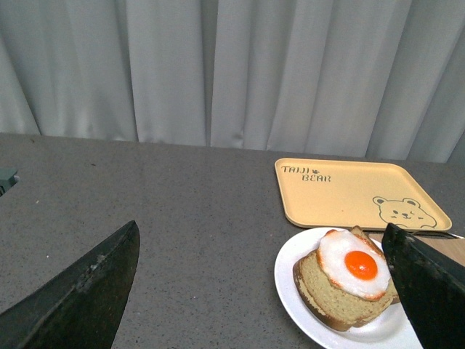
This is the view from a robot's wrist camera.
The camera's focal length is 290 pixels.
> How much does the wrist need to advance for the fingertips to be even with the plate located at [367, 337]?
Roughly 12.3 cm ahead of the tips.
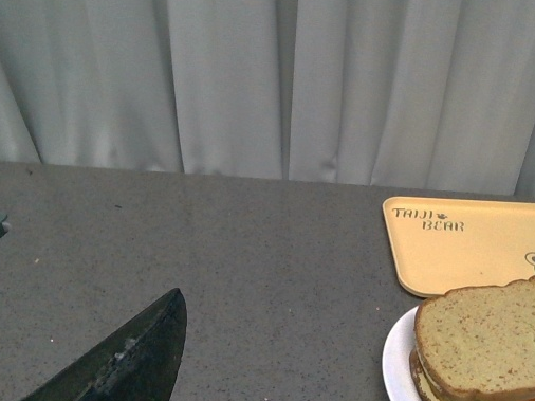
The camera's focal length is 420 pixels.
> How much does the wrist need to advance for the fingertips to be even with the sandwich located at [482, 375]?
Roughly 16.1 cm ahead of the tips.
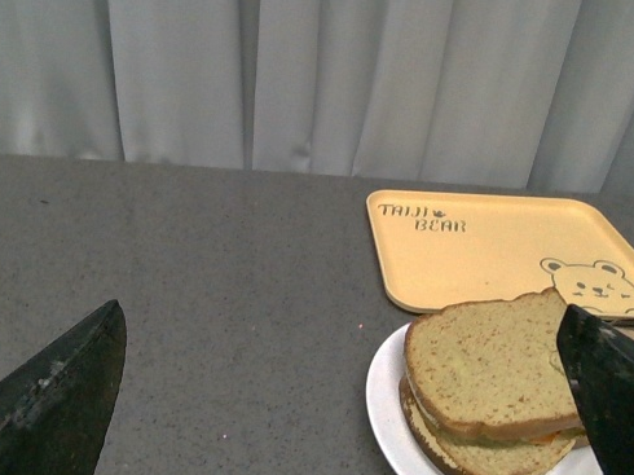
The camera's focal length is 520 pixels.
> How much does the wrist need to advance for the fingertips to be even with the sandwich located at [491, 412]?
Roughly 15.8 cm ahead of the tips.
